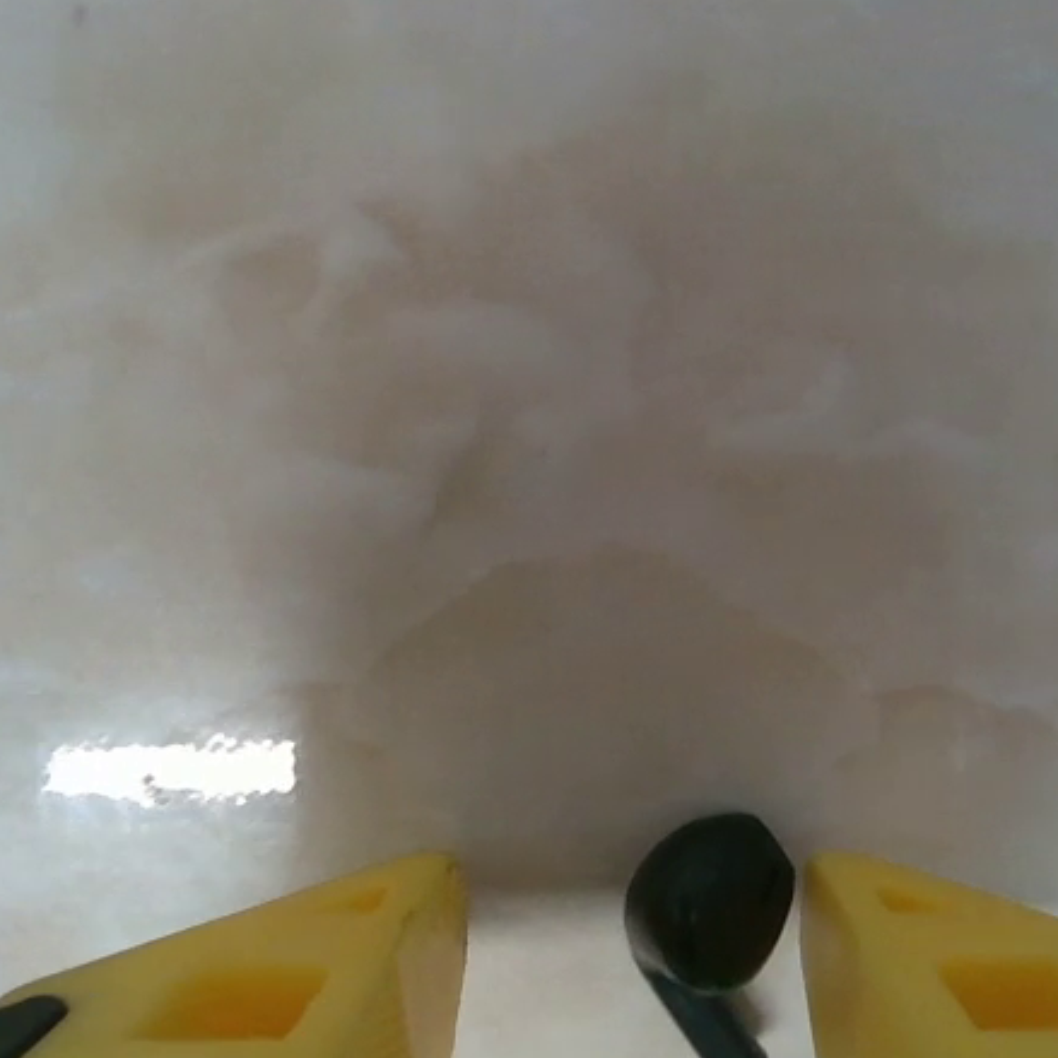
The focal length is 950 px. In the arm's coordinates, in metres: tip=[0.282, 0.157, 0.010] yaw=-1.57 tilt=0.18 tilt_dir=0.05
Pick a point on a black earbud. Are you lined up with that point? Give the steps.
Black earbud: pixel (712, 892)
Going straight down, the gripper lands at: (635, 898)
Gap right in the picture: about 0.007 m
Gap up in the picture: about 0.004 m
Picture right, in the arm's axes = (cos(yaw), sin(yaw)) = (cos(-1.57), sin(-1.57)) = (0.001, -1.000)
Picture up, in the arm's axes = (-sin(yaw), cos(yaw)) = (1.000, 0.001)
Move = gap right * picture right + gap up * picture up = 0.007 * (0.001, -1.000) + 0.004 * (1.000, 0.001) = (0.004, -0.007) m
New position = tip + move = (0.282, 0.157) + (0.004, -0.007) = (0.286, 0.150) m
Length of the move = sqrt(0.004^2 + (-0.007)^2) = 0.008 m
Lined up (within 0.02 m)? 0.008 < 0.02, so yes
